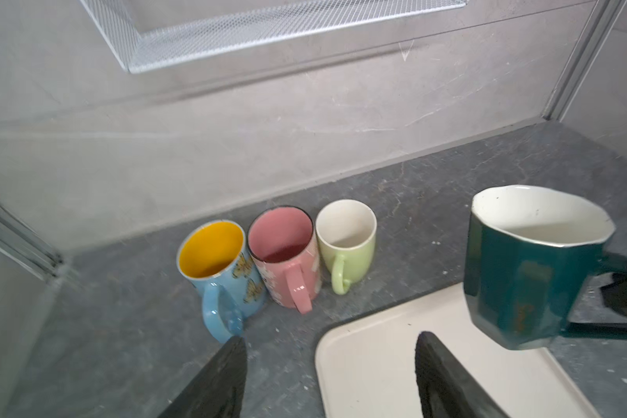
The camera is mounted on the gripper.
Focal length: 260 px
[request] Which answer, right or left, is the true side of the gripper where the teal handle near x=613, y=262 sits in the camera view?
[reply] right
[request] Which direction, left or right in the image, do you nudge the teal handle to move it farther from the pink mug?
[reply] right
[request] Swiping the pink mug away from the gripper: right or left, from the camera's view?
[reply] left
